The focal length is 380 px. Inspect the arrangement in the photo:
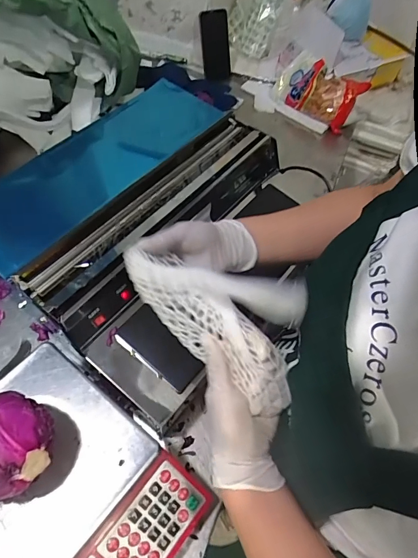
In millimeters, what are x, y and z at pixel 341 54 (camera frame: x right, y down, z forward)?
(318, -538, 919)

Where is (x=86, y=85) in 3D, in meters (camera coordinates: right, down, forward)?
(-0.255, -0.401, 0.799)

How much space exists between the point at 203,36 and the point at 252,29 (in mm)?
177

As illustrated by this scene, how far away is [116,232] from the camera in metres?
0.56

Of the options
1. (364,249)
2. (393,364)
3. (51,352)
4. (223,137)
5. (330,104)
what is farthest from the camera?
(330,104)

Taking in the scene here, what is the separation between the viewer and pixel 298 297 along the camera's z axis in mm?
325

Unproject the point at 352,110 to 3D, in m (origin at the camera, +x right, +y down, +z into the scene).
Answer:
(0.346, -0.406, 0.924)

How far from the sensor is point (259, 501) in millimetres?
335

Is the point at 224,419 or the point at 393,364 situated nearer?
the point at 393,364

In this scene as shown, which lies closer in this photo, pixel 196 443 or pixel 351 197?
pixel 351 197

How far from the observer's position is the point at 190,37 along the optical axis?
0.99 m

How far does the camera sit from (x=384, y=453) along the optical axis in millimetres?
227

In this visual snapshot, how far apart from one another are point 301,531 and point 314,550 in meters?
0.02

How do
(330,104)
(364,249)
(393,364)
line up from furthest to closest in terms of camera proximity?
(330,104) → (364,249) → (393,364)

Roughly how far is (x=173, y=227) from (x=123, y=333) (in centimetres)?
20.4

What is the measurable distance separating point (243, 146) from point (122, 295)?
1.099 ft

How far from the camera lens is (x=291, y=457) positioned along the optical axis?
33.1 cm

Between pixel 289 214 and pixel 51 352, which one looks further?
pixel 51 352

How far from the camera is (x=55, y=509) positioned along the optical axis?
0.43 meters

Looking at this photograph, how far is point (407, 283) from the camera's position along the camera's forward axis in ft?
0.85

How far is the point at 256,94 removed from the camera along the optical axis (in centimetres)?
98.9

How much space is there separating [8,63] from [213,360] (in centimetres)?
73.9

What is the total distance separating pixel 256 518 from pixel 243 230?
285 mm
